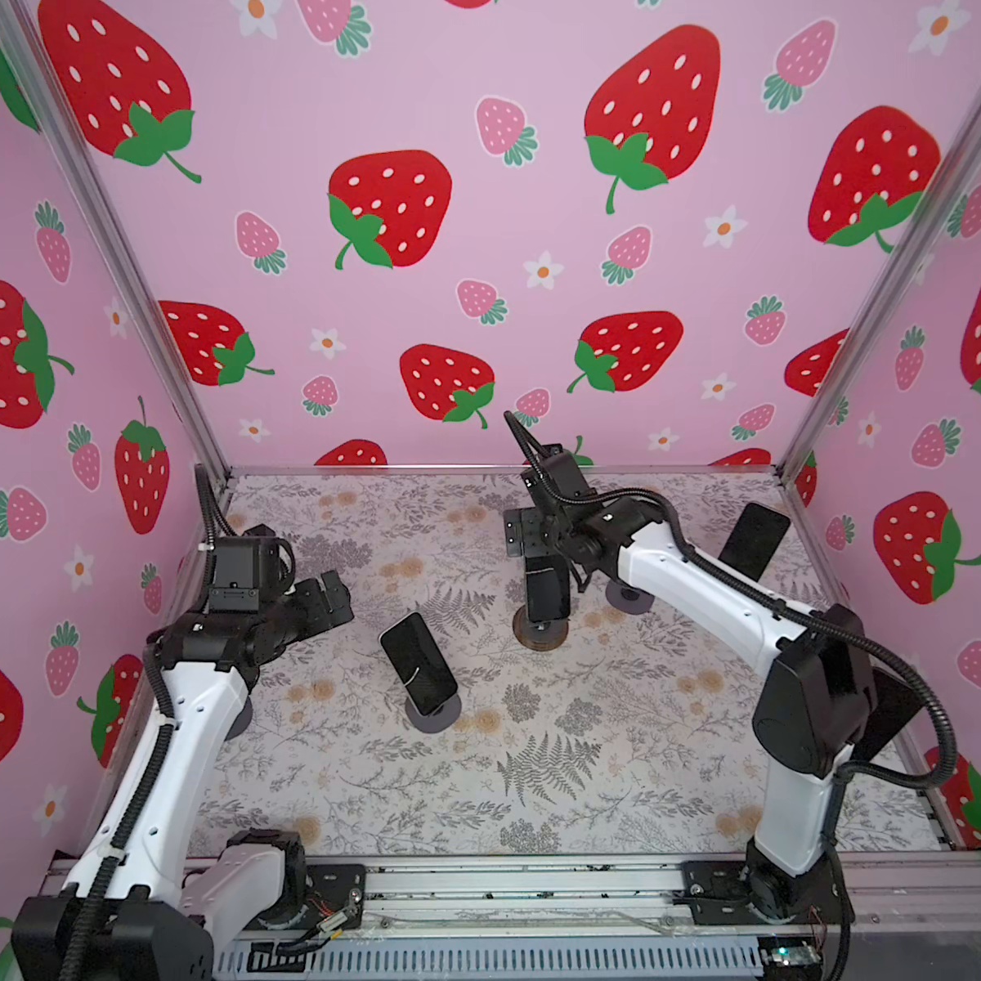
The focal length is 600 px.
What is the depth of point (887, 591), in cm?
95.5
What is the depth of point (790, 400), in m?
1.139
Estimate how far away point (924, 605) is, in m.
0.896
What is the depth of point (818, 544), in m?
1.177
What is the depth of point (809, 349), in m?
1.063
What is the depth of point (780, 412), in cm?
117.2
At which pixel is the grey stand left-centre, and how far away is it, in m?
(434, 722), 0.899 m
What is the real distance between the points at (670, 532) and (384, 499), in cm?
70.5
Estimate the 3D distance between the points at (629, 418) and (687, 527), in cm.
24.1
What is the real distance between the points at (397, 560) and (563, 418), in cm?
42.6
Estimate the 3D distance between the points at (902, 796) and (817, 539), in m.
0.501
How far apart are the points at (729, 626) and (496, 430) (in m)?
0.744
